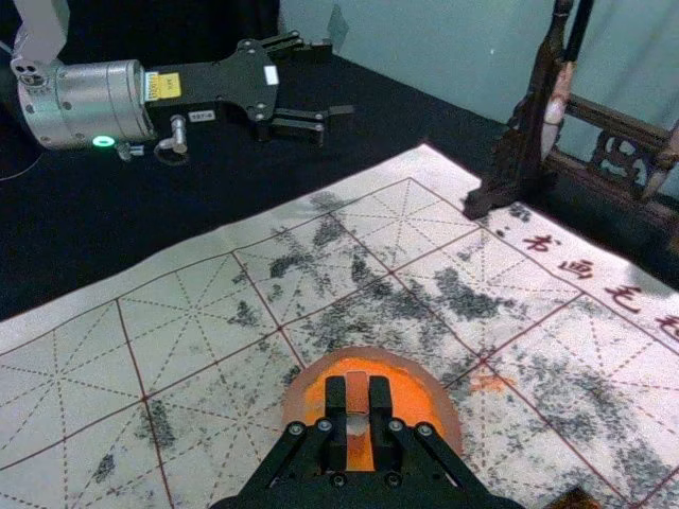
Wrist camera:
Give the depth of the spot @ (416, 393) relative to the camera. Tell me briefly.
0.236 m from the camera.
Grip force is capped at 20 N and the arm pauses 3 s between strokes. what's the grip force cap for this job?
20 N
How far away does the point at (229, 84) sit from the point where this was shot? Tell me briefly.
Roughly 0.303 m from the viewpoint.
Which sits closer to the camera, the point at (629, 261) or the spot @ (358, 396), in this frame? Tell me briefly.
The spot @ (358, 396) is nearer.
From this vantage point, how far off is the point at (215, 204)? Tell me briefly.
0.422 m.
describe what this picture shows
A gripper's closed jaws are over a round orange item on a gridded calligraphy practice sheet with grey smudges, with a second robot arm at the top left and a dark carved stand at the top right.
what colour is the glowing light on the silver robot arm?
Green
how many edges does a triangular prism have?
Nine
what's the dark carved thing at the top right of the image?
It's a dark wooden stand with what look like brushes hanging from it.
